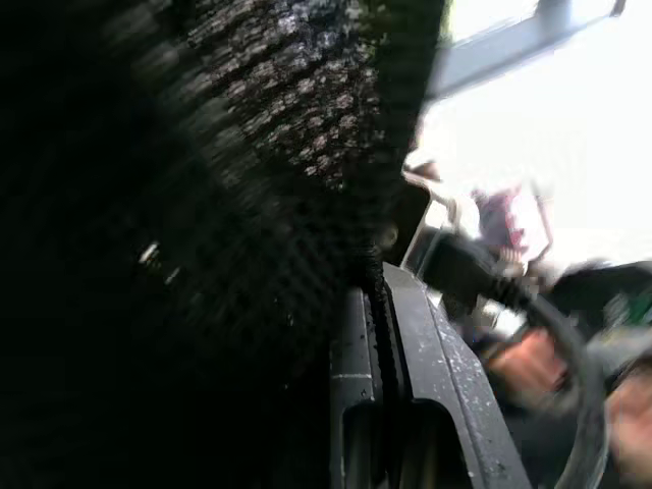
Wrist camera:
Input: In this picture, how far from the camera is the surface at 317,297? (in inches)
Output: 2.8 in
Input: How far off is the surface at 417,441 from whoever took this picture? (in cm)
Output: 6.0 cm
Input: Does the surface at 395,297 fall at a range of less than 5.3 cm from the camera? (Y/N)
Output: N
